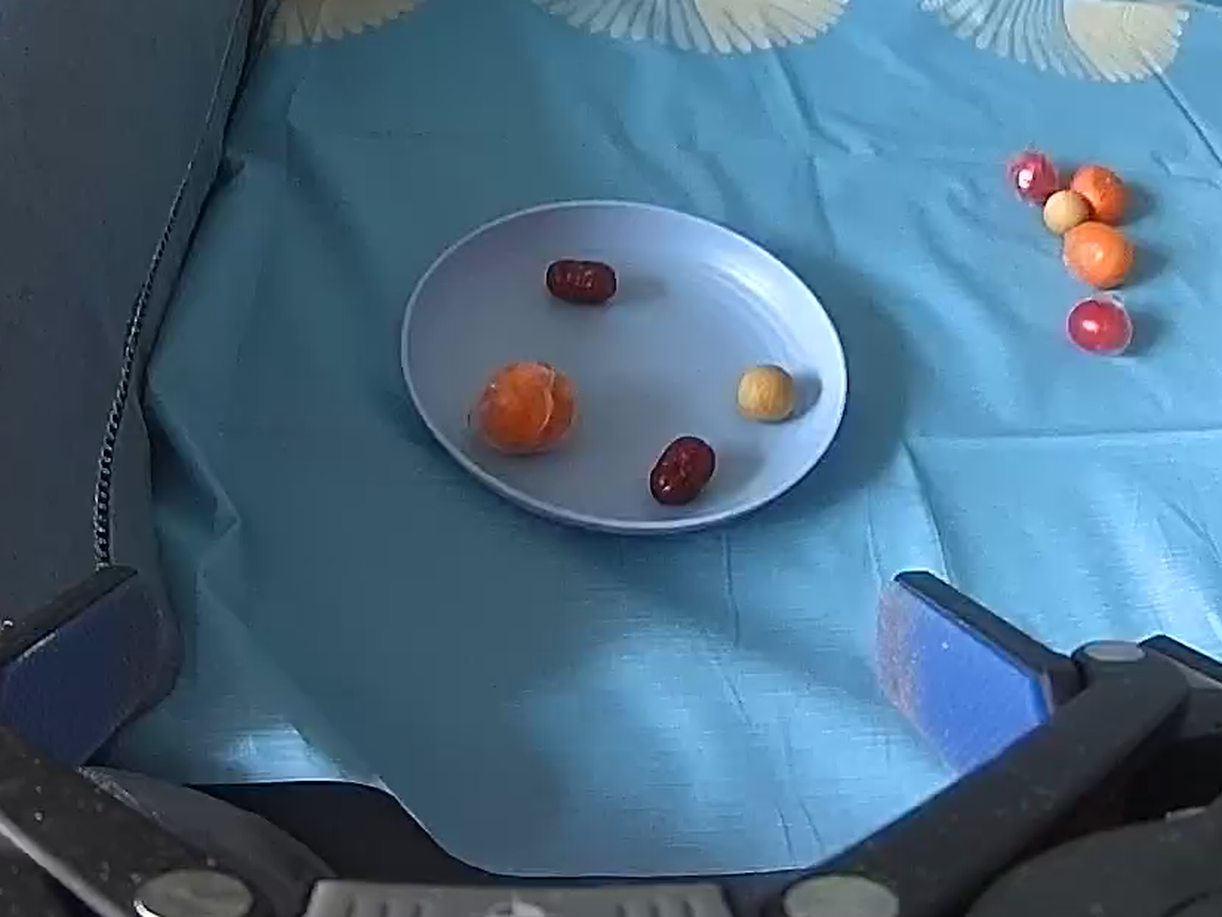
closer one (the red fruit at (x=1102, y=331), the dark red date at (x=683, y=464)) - the dark red date
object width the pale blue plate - 20.2 centimetres
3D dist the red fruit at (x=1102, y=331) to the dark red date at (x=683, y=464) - 25.6 centimetres
